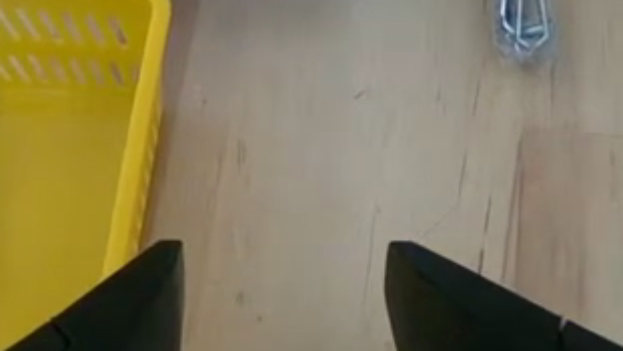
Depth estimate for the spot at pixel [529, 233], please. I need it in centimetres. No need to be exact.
20 cm

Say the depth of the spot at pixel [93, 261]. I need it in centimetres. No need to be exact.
20 cm

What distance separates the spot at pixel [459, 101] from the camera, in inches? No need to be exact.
9 in

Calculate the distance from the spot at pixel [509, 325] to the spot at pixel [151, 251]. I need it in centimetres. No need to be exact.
5 cm

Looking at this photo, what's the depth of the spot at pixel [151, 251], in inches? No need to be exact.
4 in

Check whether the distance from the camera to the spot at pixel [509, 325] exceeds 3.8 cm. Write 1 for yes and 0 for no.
1

